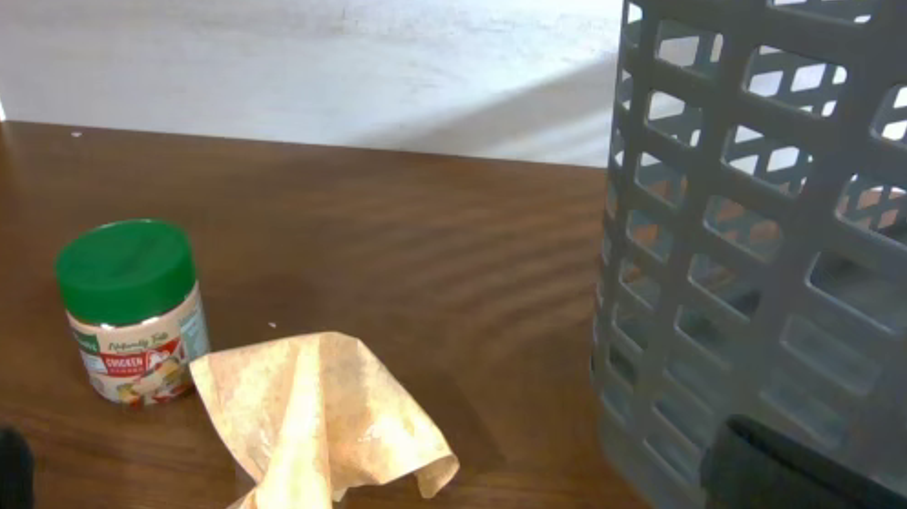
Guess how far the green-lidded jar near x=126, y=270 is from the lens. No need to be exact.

0.29 m.

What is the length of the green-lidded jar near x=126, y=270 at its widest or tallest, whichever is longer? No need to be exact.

0.10 m.

